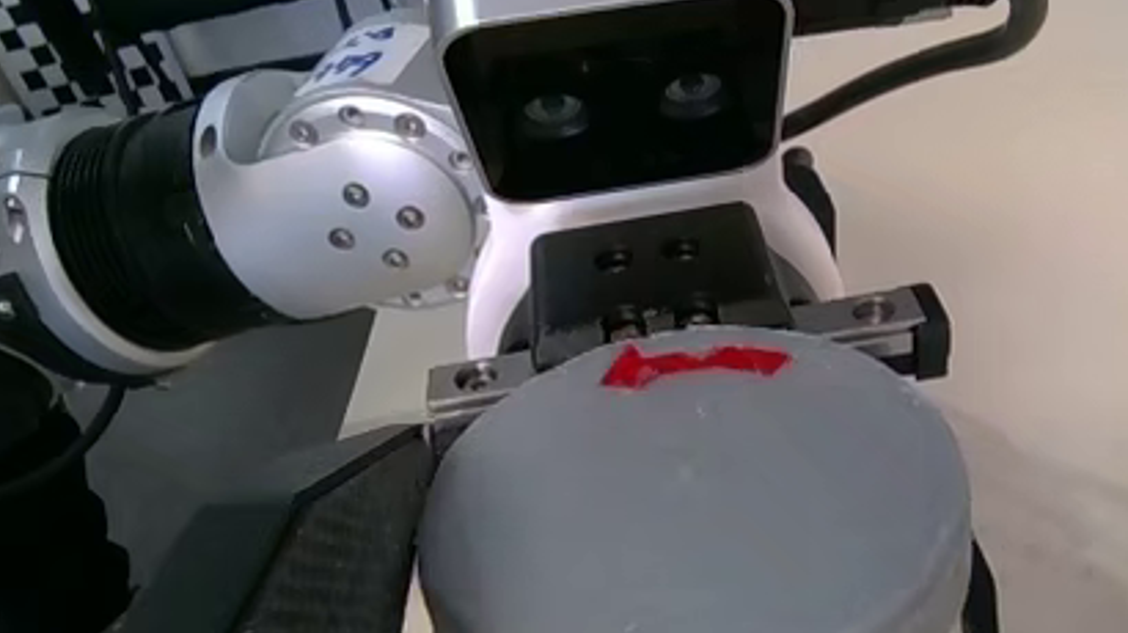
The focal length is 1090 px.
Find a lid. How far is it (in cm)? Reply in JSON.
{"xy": [697, 540], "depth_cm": 8.8}
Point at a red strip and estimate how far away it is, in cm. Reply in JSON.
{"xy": [636, 370], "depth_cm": 10.8}
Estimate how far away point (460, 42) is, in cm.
12.0
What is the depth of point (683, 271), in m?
0.154
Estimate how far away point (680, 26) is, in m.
0.124
